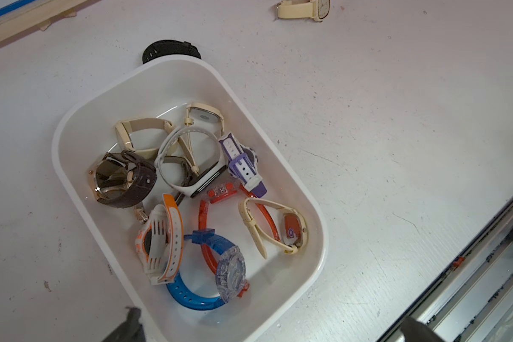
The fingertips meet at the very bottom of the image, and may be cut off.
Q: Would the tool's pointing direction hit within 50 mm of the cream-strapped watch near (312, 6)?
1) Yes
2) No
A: 2
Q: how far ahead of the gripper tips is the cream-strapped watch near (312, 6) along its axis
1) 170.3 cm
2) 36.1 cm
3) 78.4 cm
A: 2
